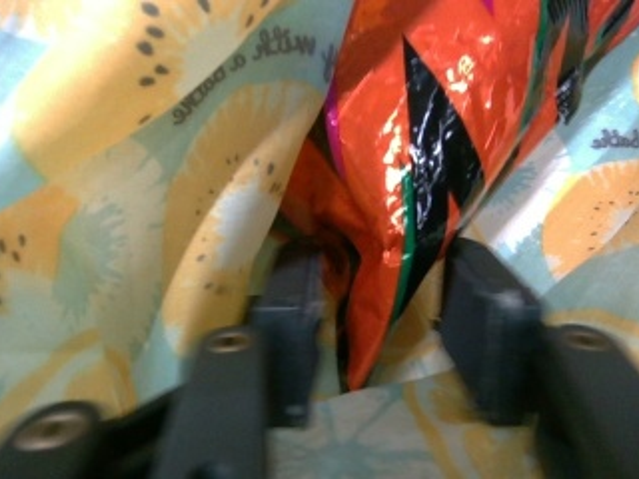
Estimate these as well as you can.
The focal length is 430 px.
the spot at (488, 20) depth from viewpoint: 8.8 centimeters
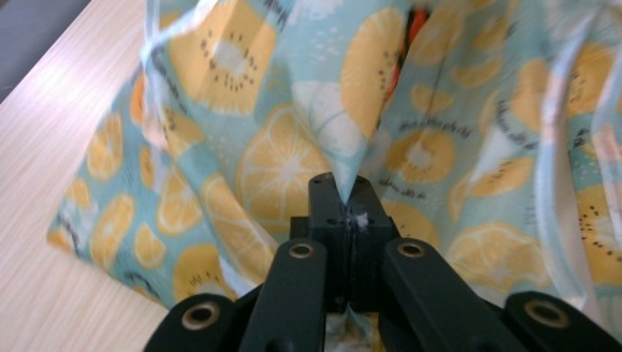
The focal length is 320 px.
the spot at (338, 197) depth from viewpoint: 9.9 centimeters
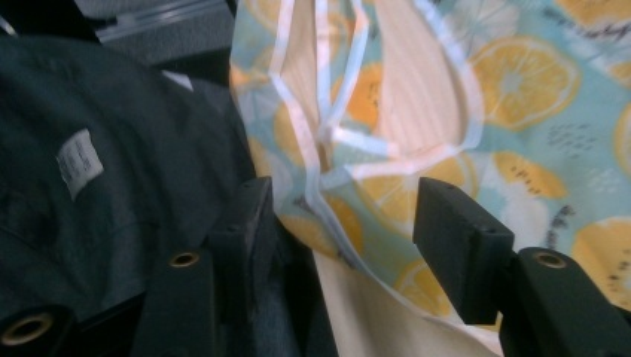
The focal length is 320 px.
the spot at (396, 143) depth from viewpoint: 15.9 centimeters
